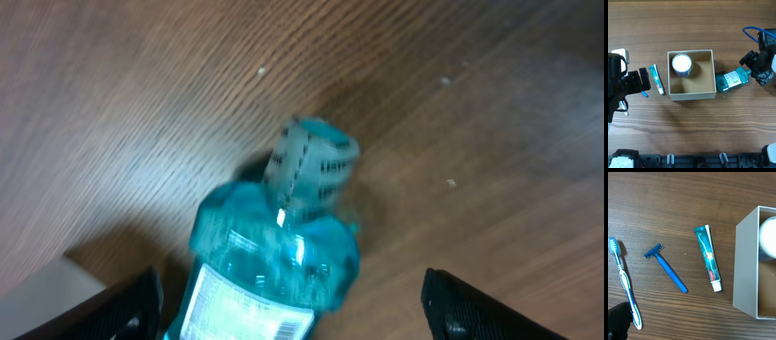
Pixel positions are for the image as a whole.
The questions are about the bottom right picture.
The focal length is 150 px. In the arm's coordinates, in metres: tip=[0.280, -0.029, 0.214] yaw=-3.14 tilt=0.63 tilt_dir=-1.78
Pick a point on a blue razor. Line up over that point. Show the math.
Blue razor: at (666, 268)
Going straight down, the gripper lands at: (687, 289)
Gap right in the image ≈ -0.045 m
Gap up in the image ≈ 0.041 m
Image right, in the arm's axes = (cos(yaw), sin(yaw)) = (cos(-3.14), sin(-3.14)) = (-1.000, -0.002)
Image up, in the arm's axes = (-sin(yaw), cos(yaw)) = (0.002, -1.000)
Move = gap right × image right + gap up × image up = -0.045 × (-1.000, -0.002) + 0.041 × (0.002, -1.000) = (0.045, -0.041) m
New position = tip + move = (0.280, -0.029) + (0.045, -0.041) = (0.325, -0.070) m
Length of the move = √(0.045² + (-0.041)²) = 0.061 m
Already lined up (within 0.02 m)? 0.061 ≥ 0.02, so no
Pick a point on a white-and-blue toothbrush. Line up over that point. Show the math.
White-and-blue toothbrush: at (625, 281)
Going straight down, the gripper lands at: (687, 289)
Gap right in the image ≈ -0.122 m
Gap up in the image ≈ 0.014 m
Image right, in the arm's axes = (cos(yaw), sin(yaw)) = (cos(-3.14), sin(-3.14)) = (-1.000, -0.002)
Image up, in the arm's axes = (-sin(yaw), cos(yaw)) = (0.002, -1.000)
Move = gap right × image right + gap up × image up = -0.122 × (-1.000, -0.002) + 0.014 × (0.002, -1.000) = (0.122, -0.014) m
New position = tip + move = (0.280, -0.029) + (0.122, -0.014) = (0.402, -0.043) m
Length of the move = √(0.122² + (-0.014)²) = 0.123 m
Already lined up (within 0.02 m)? 0.123 ≥ 0.02, so no
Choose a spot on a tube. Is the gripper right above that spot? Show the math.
Tube: at (708, 259)
Going straight down, the gripper lands at: (687, 289)
Gap right in the image ≈ 0.041 m
Gap up in the image ≈ 0.063 m
Image right, in the arm's axes = (cos(yaw), sin(yaw)) = (cos(-3.14), sin(-3.14)) = (-1.000, -0.002)
Image up, in the arm's axes = (-sin(yaw), cos(yaw)) = (0.002, -1.000)
Move = gap right × image right + gap up × image up = 0.041 × (-1.000, -0.002) + 0.063 × (0.002, -1.000) = (-0.041, -0.063) m
New position = tip + move = (0.280, -0.029) + (-0.041, -0.063) = (0.239, -0.092) m
Length of the move = √((-0.041)² + (-0.063)²) = 0.075 m
Lined up (within 0.02 m)? 0.075 ≥ 0.02, so no
